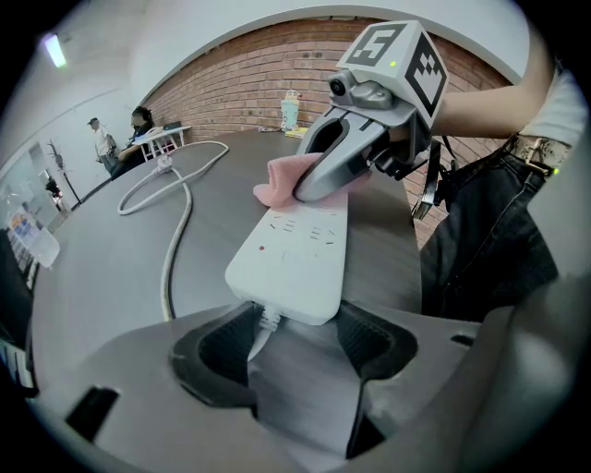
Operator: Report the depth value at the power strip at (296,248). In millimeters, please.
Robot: Looks like 114 millimeters.
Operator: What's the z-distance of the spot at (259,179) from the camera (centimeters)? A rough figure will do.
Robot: Looks like 25 centimeters.
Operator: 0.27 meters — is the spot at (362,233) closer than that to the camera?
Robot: Yes
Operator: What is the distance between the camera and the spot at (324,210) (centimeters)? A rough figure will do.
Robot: It's about 15 centimeters away.
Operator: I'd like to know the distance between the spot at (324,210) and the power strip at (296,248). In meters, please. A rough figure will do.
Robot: Somewhere around 0.06 meters.
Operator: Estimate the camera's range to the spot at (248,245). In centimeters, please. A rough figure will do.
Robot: Approximately 11 centimeters.
